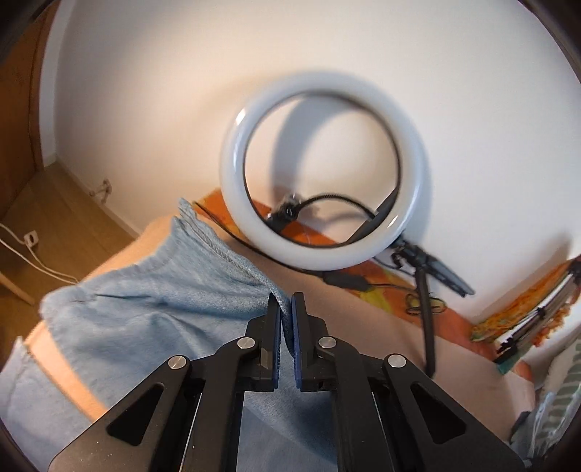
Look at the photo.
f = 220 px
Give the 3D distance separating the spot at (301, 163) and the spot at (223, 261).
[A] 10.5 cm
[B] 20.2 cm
B
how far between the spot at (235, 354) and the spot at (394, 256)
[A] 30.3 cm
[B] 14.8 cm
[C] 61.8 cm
A
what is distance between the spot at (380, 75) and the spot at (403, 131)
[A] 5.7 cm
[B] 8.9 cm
B
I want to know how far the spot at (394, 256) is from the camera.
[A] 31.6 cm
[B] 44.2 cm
A
